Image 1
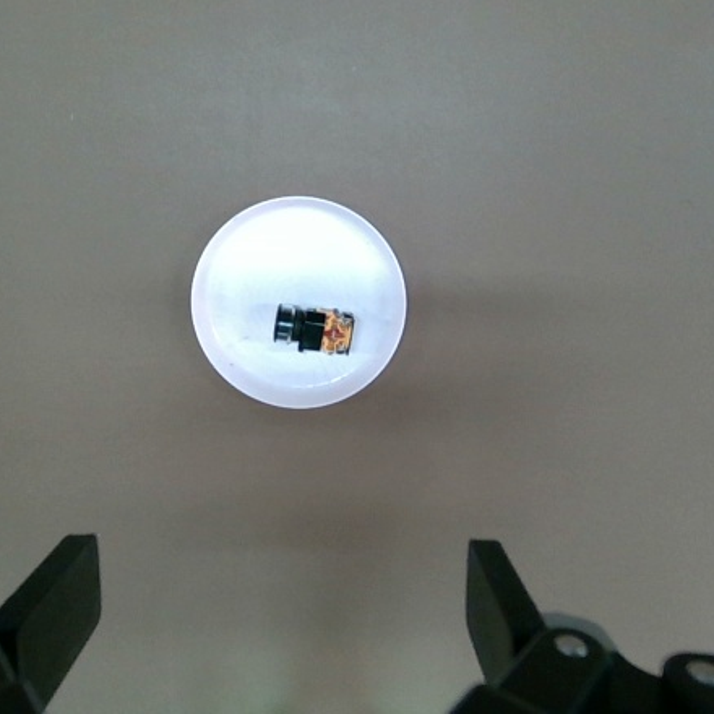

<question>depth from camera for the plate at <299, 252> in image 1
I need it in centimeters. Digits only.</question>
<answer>55</answer>
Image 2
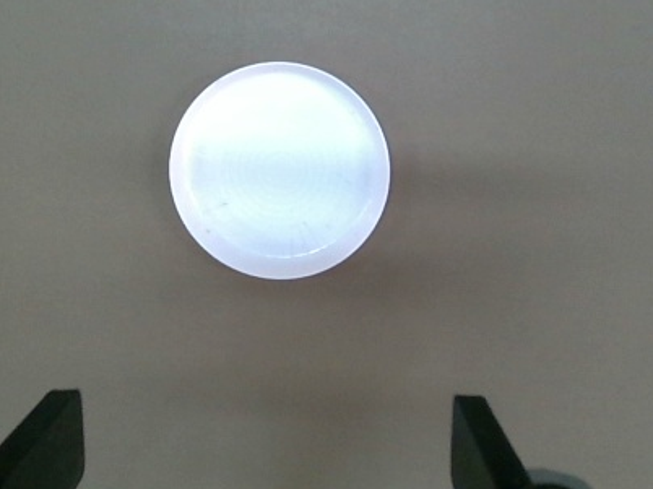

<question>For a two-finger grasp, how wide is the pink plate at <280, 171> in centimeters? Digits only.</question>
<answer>19</answer>
